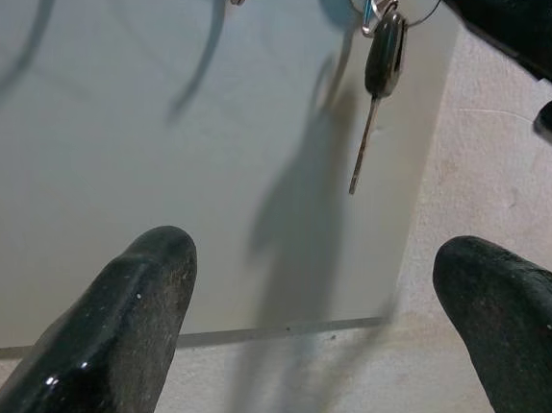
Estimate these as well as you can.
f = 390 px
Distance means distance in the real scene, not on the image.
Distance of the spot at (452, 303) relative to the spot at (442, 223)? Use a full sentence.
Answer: Going straight from the spot at (442, 223) to the spot at (452, 303) covers 173 mm.
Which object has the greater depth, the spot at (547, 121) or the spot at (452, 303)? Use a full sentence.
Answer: When the spot at (547, 121) and the spot at (452, 303) are compared by camera distance, the farther is the spot at (547, 121).
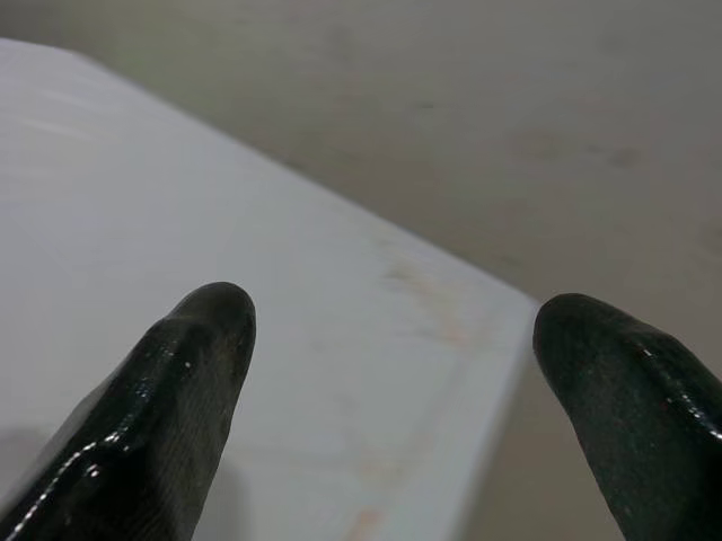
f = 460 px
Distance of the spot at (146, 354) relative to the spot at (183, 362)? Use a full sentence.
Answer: Going straight from the spot at (183, 362) to the spot at (146, 354) covers 6 mm.
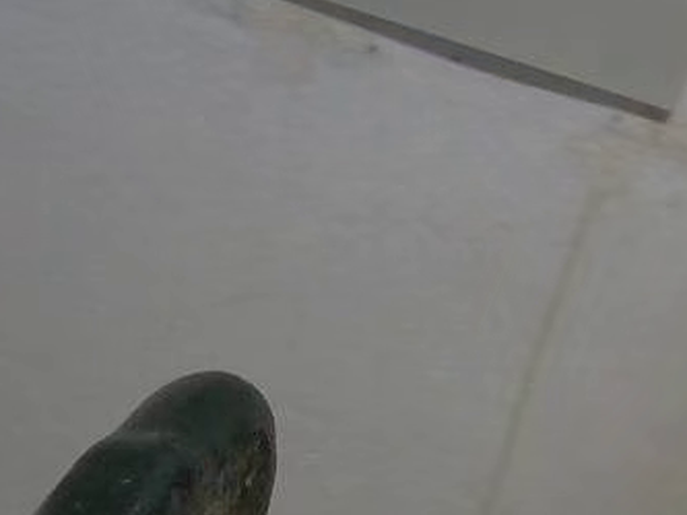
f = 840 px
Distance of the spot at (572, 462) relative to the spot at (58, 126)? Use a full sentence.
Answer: Going straight from the spot at (58, 126) to the spot at (572, 462) covers 456 mm.
